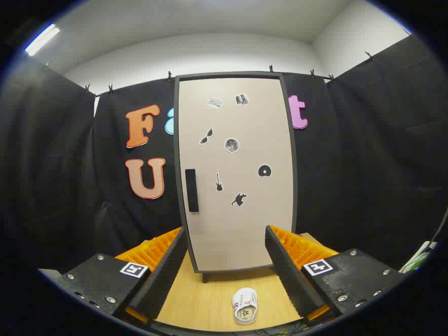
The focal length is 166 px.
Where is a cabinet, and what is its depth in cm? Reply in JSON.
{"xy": [236, 173], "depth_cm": 47.8}
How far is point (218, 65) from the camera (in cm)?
112.5
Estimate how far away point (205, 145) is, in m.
0.474
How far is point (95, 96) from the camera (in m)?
1.030
